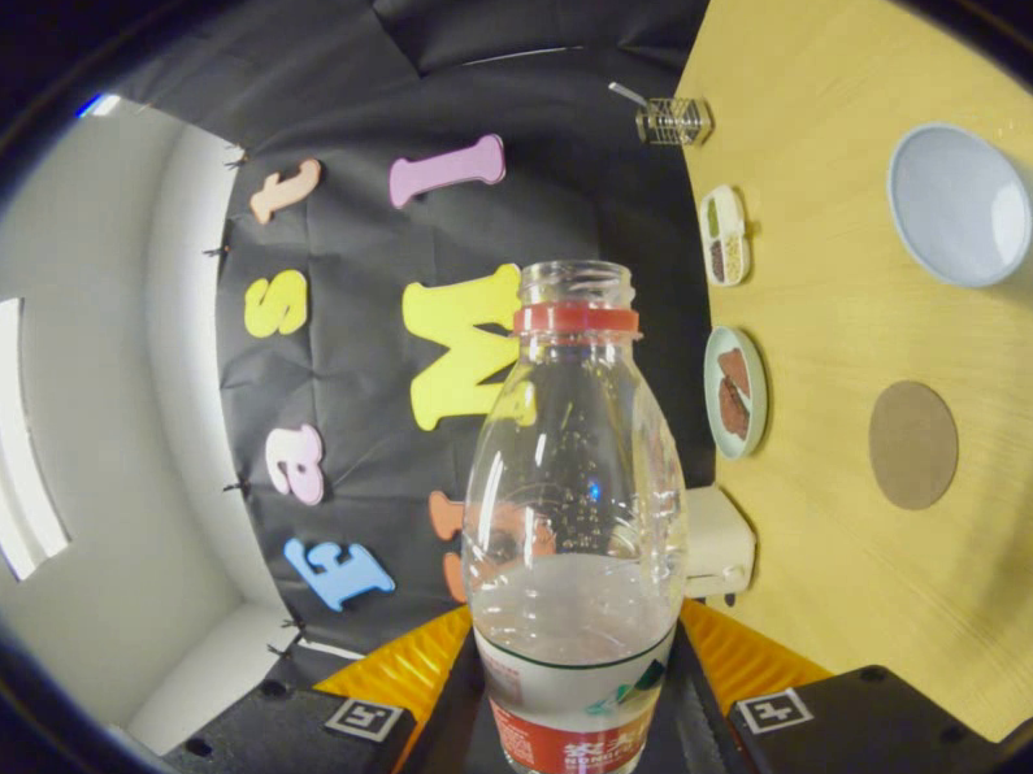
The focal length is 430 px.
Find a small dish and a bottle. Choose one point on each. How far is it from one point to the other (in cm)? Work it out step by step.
Small dish: at (738, 395), depth ≈ 56.1 cm
Bottle: at (576, 527), depth ≈ 9.4 cm
Difference in the image plane ≈ 25.5 cm
Depth difference = 56.1 - 9.4 = 46.7 cm
Distance = √(difference in the image plane² + depth difference²) = √(25.5² + 46.7²) = 53.2 cm
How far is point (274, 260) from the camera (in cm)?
88.0
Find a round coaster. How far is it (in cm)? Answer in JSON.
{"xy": [911, 434], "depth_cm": 23.1}
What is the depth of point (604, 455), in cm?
9.6
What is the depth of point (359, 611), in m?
1.064
